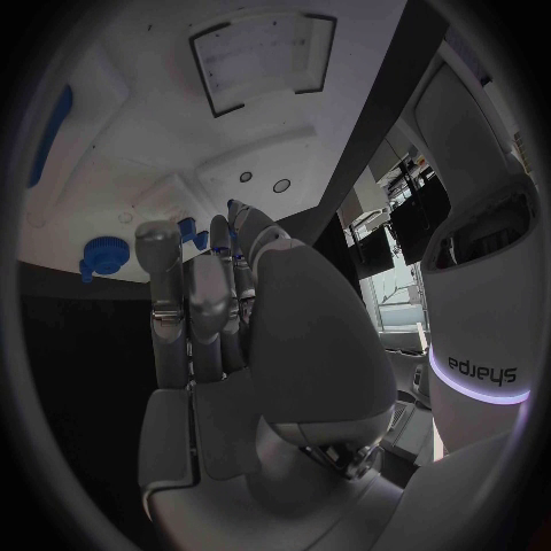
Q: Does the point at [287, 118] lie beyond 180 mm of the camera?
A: Nope.
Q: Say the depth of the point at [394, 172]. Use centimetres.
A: Approx. 76 cm.
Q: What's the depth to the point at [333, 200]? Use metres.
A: Approx. 0.29 m.
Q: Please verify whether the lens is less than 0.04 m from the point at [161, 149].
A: Nope.
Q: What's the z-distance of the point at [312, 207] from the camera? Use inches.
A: Approx. 11 in.
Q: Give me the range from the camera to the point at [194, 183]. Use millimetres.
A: Approx. 121 mm.
